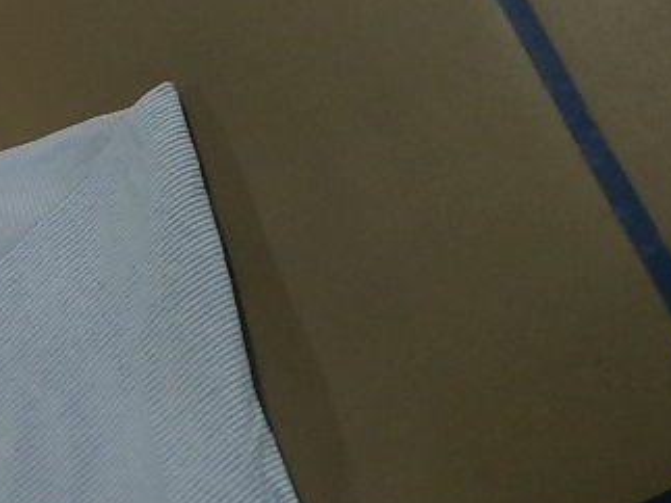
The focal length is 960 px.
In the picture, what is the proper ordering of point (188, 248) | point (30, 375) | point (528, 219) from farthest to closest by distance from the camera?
point (30, 375)
point (188, 248)
point (528, 219)

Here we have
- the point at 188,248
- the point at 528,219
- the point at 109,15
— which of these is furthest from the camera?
the point at 109,15

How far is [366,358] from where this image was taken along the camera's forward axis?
14.22 inches

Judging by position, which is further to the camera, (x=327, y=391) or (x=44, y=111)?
(x=44, y=111)

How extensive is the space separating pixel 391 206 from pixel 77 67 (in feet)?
0.557

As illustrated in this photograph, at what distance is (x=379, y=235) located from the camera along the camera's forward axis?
36.9cm

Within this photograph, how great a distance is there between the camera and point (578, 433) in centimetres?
32.8

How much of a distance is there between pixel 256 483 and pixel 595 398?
0.126m

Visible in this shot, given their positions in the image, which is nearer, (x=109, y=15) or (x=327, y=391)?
(x=327, y=391)

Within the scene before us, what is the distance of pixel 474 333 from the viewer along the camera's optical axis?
1.141ft

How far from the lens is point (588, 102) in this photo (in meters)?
0.348

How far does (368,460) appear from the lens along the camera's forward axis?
353 mm

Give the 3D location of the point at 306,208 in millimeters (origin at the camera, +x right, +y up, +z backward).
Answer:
(-12, 17, -383)

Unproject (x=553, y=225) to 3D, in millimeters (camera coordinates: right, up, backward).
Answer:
(79, 9, -345)

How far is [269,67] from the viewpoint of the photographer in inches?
15.84

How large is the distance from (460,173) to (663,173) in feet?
0.242

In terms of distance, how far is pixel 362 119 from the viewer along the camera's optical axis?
0.381 m

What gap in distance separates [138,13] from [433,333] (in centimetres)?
20.2

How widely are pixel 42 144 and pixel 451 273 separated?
0.203 meters

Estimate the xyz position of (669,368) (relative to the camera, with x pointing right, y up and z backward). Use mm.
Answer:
(112, -39, -320)

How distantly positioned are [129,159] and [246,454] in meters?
0.137

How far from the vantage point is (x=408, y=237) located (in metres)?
0.364

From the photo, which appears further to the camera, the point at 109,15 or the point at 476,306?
the point at 109,15
